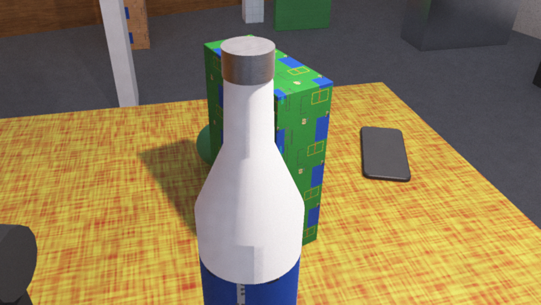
The depth of the phone at pixel (384, 154) is 681 mm.
Measured from the camera, the bottle at pixel (249, 192) is 268 mm away.
From where the picture was taken, pixel (259, 129) is about 256 mm away.
The Euclidean distance from the phone at pixel (384, 154) to the bottle at pixel (249, 192) measures 454 mm.
The distance from pixel (74, 103) to pixel (259, 129) is 2200 mm.
Along the camera's viewing axis, pixel (311, 206) is 500 mm out.
Relative to the camera, pixel (370, 170) sits at a depth of 645 mm.
